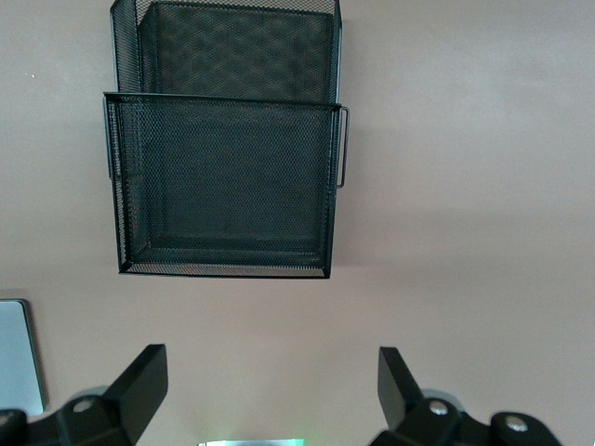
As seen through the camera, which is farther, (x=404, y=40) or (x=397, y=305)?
(x=397, y=305)

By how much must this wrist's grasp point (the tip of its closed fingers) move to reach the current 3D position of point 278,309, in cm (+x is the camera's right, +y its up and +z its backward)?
(-2.5, -8.2, -43.4)

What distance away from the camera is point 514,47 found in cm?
51.8

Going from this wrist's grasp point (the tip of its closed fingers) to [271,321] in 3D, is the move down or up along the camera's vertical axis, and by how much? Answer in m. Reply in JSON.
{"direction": "down", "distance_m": 0.102}

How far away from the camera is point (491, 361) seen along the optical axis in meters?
0.643

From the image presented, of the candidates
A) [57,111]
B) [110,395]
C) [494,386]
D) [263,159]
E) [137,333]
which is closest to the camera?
[110,395]

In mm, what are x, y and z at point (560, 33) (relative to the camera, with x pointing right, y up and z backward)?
(377, 276, -517)

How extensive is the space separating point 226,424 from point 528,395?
0.562m

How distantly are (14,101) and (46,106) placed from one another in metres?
0.042

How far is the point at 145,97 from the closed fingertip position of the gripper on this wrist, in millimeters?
321

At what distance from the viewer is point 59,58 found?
0.492 m

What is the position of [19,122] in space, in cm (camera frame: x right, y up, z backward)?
(-40.0, 14.6, -50.9)

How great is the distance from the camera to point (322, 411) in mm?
651

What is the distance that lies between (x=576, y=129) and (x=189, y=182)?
59.1cm

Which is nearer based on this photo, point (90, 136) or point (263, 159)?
point (263, 159)

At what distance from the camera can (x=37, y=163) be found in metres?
0.524

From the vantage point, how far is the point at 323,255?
43.9cm

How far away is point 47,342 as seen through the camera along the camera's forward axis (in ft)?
1.940

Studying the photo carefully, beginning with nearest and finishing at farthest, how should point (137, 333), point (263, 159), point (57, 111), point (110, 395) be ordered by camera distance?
point (110, 395)
point (263, 159)
point (57, 111)
point (137, 333)

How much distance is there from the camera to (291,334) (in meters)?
0.610

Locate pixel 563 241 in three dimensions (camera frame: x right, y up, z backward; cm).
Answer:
(44.0, -2.8, -59.4)

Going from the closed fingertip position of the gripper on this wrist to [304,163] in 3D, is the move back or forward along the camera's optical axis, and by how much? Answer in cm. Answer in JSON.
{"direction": "forward", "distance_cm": 28.2}

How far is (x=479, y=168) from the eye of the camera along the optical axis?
558mm

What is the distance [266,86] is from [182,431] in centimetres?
61.1

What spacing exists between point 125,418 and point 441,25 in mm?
582

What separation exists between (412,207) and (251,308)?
0.307 metres

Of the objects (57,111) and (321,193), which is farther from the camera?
(57,111)
